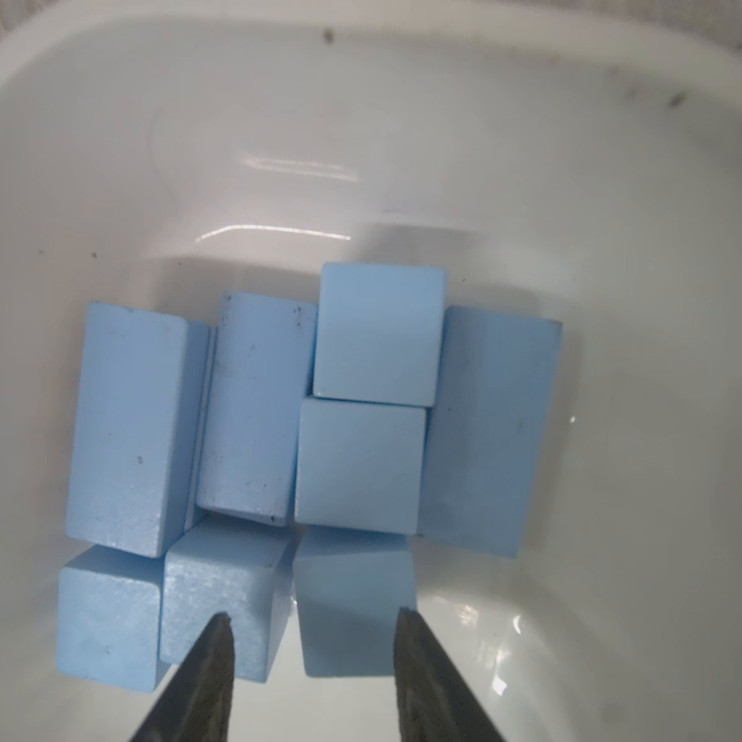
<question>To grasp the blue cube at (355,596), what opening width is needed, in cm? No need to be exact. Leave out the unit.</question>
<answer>3</answer>
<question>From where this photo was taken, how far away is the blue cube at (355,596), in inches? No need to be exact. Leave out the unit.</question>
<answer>4</answer>
